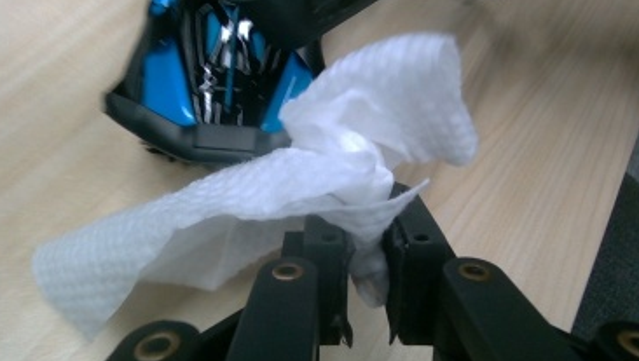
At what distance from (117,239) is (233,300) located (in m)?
0.05

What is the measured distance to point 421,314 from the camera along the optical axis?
7.2 cm

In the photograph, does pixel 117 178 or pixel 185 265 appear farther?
pixel 117 178

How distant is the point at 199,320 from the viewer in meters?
0.12

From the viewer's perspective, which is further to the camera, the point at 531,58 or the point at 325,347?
the point at 531,58

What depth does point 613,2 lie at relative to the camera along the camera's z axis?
0.767ft

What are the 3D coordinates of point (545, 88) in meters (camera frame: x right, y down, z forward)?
(0.116, -0.048, 0.193)

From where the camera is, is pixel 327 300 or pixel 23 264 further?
pixel 23 264

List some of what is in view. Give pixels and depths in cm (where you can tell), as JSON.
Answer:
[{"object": "car", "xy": [215, 75], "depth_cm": 12.2}, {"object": "crumpled white wipe", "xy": [302, 189]}]

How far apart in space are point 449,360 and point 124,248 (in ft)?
0.24

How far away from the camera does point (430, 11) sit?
0.642 ft

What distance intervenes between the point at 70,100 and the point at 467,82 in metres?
0.17

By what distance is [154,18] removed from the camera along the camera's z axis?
0.418 ft

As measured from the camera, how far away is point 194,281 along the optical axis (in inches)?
4.22

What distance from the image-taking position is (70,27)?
0.492ft

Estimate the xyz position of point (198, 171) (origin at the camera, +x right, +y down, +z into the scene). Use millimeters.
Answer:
(-44, -3, 139)

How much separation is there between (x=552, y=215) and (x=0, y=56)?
0.23 m

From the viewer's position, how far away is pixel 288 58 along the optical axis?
0.13 metres
